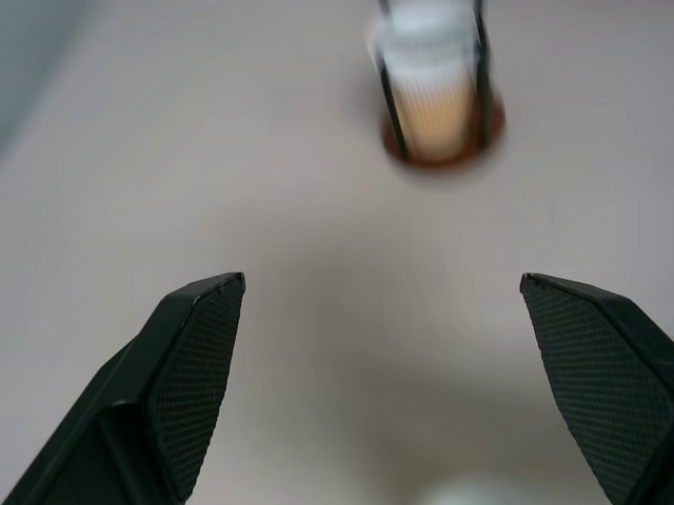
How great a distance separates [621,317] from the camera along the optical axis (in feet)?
0.236

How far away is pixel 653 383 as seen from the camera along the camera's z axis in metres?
0.061

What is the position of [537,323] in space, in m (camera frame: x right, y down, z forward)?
(0.048, 0.017, 0.098)

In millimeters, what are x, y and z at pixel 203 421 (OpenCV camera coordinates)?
(-25, 31, 76)

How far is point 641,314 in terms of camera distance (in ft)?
0.238

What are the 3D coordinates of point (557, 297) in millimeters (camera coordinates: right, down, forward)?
(48, 9, 89)

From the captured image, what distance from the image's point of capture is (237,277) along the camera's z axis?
0.326ft

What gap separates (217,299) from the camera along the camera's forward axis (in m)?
0.085

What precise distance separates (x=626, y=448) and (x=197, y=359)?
0.241 feet

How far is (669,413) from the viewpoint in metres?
0.058

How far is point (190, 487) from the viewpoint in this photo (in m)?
0.071

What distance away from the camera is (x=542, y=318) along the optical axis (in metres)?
0.096

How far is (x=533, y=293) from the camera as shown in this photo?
0.100 meters
